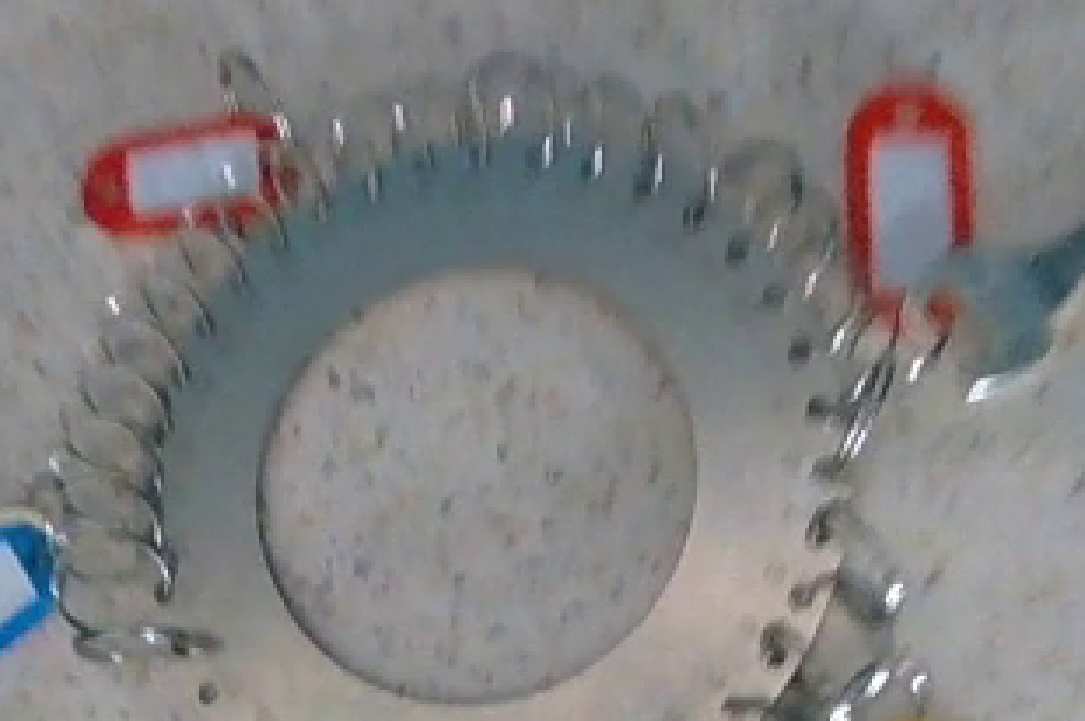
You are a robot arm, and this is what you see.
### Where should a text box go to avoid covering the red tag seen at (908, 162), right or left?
Left.

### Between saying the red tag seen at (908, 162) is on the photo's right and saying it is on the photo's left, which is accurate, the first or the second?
The first.

